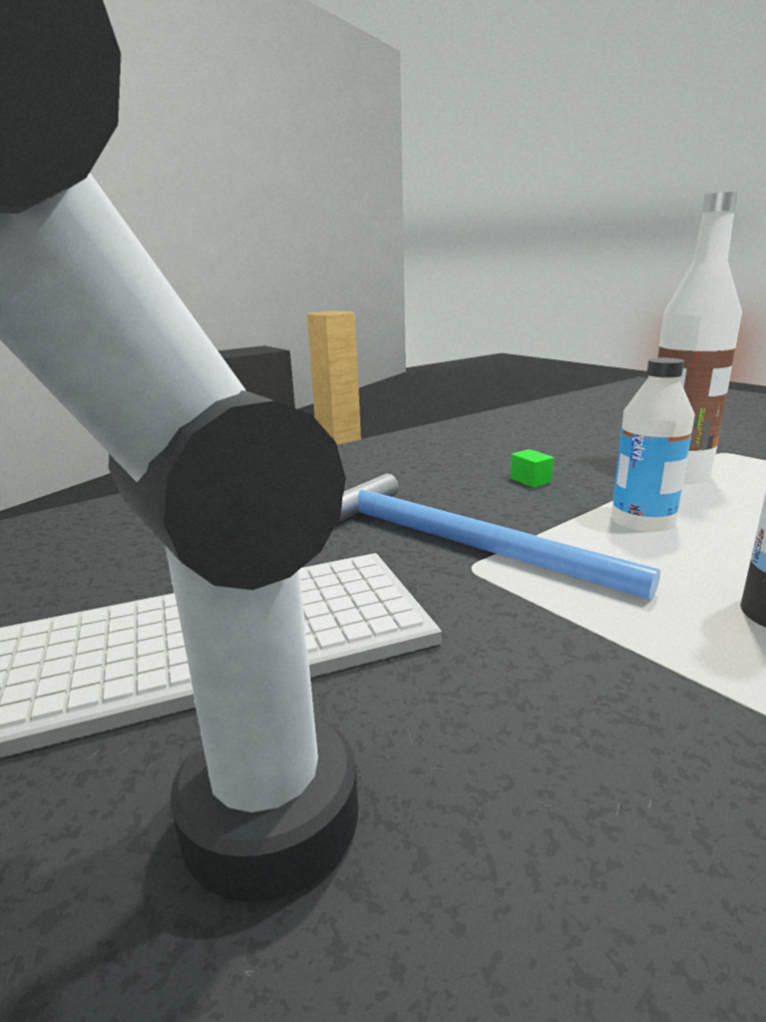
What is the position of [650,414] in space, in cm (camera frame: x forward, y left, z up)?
(53.9, -24.2, 8.7)

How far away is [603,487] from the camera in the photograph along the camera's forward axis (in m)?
0.693

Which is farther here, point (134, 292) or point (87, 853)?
point (87, 853)

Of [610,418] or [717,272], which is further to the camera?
[610,418]

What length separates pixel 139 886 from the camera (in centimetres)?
26.2

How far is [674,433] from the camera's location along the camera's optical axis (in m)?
0.538

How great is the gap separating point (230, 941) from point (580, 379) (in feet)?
17.192

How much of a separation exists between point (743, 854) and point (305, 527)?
24.5cm

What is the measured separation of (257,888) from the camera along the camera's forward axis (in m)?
0.247

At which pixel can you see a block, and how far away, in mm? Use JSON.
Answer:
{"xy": [532, 468], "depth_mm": 694}

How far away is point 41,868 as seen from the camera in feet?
0.890

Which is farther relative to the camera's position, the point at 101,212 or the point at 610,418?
the point at 610,418

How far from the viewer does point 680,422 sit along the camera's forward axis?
53.5cm

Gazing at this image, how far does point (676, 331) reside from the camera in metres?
0.643

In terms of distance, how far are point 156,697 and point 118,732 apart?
0.028 meters

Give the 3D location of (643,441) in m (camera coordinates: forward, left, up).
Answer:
(0.549, -0.239, 0.064)

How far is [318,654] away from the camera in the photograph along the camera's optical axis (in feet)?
1.282

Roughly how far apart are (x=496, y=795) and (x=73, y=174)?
30.2 cm
